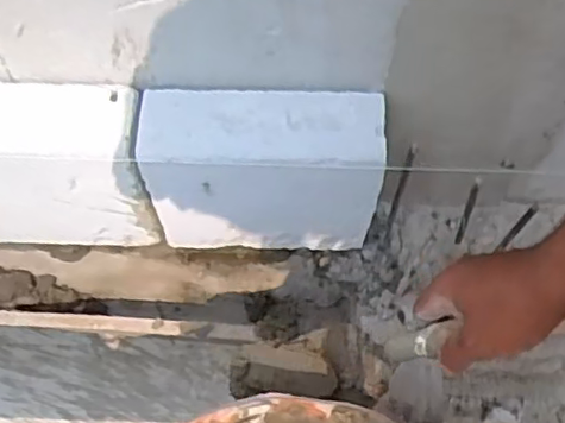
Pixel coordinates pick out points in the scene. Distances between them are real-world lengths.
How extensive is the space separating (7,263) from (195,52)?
424mm

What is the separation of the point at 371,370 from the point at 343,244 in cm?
20.5

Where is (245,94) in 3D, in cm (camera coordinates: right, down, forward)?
(-3.4, -10.8, 67.5)

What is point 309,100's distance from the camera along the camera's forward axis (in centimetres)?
66.8

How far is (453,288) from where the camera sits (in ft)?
1.768

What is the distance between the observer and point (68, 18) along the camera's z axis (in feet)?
2.048

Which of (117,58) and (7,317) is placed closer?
(117,58)

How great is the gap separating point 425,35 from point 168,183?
10.55 inches

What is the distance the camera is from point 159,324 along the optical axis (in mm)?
844

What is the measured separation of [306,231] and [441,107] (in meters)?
0.194

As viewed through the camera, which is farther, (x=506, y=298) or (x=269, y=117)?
(x=269, y=117)

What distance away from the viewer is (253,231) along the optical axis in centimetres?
77.4

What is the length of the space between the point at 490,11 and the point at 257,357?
0.348 metres

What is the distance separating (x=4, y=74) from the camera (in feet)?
2.261

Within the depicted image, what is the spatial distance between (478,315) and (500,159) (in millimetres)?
282

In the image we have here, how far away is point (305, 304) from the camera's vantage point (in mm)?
960

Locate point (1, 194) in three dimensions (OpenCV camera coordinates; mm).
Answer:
(-273, -17, 725)

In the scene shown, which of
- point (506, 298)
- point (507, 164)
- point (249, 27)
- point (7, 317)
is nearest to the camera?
point (506, 298)

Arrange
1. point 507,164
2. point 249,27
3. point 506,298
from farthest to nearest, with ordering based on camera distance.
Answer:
point 507,164, point 249,27, point 506,298

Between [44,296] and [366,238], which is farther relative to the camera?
[44,296]

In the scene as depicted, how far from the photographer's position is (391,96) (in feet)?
2.220

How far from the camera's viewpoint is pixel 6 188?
2.351 ft

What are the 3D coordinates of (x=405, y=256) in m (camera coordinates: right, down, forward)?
(0.143, 0.052, 0.847)
